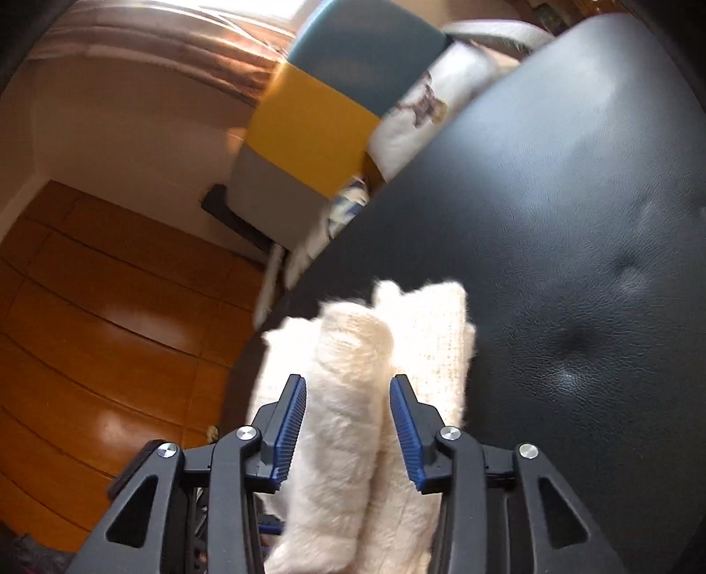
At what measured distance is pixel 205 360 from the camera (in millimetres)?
1305

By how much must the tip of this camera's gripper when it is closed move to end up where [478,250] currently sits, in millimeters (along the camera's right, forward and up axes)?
(94, 49, 78)

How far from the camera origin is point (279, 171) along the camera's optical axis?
37.15 inches

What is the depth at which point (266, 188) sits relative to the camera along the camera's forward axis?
3.339 ft

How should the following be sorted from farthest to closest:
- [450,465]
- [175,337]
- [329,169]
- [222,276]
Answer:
[222,276] → [175,337] → [329,169] → [450,465]

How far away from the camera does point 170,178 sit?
116.0cm

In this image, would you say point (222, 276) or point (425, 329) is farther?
point (222, 276)

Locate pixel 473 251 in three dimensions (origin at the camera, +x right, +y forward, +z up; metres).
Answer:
(0.092, 0.182, 0.042)

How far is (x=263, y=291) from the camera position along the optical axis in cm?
114.3

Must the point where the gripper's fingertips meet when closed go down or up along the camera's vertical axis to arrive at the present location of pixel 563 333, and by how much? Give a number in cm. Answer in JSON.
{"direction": "up", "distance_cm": 2.4}

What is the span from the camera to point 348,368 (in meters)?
0.125

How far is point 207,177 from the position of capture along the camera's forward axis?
3.925 feet

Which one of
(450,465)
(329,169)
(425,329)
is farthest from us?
(329,169)

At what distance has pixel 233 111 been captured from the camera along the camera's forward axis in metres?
0.923

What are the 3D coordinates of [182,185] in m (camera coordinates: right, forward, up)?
(-0.936, 1.213, 0.692)

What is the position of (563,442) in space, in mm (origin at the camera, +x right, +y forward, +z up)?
(100, 85, -63)

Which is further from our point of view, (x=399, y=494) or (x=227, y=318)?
(x=227, y=318)

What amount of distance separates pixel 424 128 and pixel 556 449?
65.7 cm

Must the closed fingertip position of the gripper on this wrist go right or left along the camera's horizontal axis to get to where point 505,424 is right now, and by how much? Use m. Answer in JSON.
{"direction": "right", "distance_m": 0.083}

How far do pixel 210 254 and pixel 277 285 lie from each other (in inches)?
29.92

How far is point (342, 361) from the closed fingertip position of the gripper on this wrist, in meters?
0.013

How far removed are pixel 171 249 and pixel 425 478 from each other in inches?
71.63

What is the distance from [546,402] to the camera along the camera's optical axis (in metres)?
0.102

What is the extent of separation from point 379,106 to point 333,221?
0.411 metres

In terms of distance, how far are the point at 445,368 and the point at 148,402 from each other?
1429mm

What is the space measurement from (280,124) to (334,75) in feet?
0.895

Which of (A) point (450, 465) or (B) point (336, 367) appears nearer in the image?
(A) point (450, 465)
